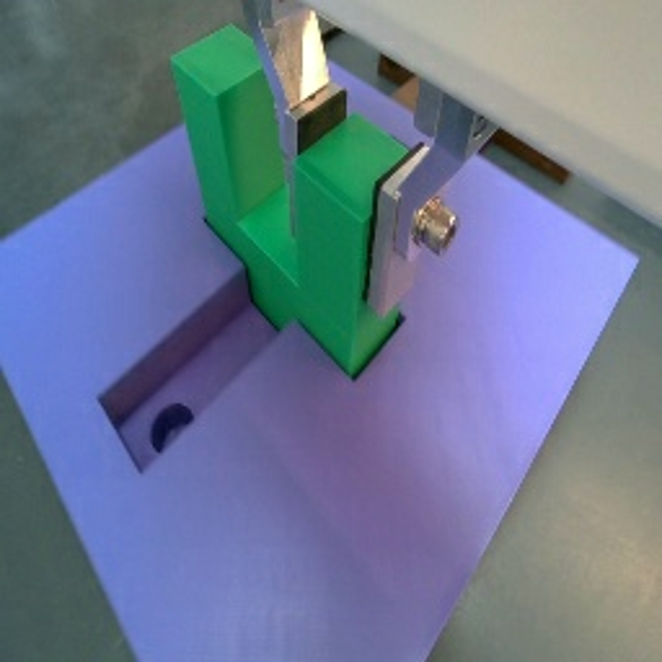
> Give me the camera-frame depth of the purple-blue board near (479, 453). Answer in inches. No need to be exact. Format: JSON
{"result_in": 6}
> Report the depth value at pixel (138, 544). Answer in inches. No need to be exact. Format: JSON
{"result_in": 5}
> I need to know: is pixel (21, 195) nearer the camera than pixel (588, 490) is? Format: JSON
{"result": false}
